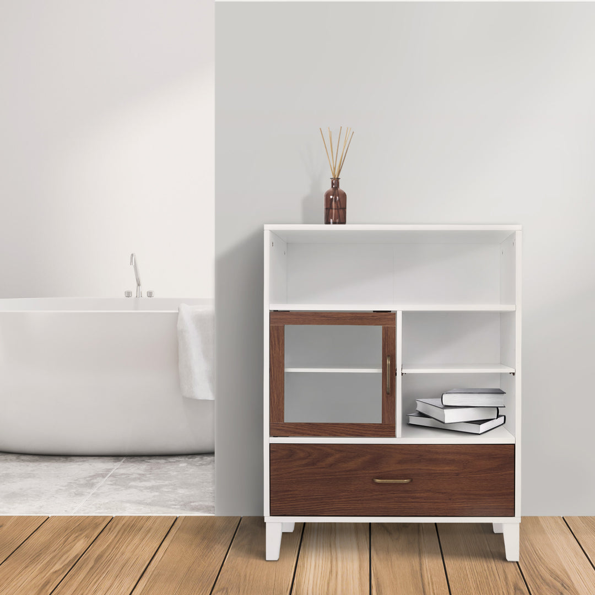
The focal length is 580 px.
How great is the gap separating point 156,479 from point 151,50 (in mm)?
2603

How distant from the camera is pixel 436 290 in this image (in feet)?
6.12

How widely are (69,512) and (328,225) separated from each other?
4.18 ft

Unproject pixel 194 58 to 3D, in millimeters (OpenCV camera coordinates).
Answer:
(-631, -1466, 3584)

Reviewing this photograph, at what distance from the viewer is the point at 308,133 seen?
1882mm

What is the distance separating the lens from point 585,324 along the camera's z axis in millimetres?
1857

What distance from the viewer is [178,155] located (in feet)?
11.7

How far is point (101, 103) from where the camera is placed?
3584 mm

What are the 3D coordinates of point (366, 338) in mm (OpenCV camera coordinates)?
(185, 110, 1562)

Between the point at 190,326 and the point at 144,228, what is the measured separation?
1.37 m

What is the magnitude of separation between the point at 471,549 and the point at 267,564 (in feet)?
1.89

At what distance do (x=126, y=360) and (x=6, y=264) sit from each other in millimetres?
1621

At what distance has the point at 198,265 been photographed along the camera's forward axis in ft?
11.7

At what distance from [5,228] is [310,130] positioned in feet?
8.28

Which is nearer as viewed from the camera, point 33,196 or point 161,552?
point 161,552

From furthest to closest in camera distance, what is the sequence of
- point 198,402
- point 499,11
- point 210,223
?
point 210,223 → point 198,402 → point 499,11

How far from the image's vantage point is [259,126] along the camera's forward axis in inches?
74.0

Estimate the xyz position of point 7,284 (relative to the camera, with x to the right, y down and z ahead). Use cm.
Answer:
(-178, -8, 359)

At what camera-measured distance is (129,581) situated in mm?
1466

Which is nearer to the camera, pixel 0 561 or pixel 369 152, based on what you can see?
pixel 0 561

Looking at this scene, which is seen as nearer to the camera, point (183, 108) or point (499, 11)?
point (499, 11)

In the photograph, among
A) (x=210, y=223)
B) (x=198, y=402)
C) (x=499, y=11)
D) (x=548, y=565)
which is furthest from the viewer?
(x=210, y=223)

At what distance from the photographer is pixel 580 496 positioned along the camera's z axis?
1867 millimetres
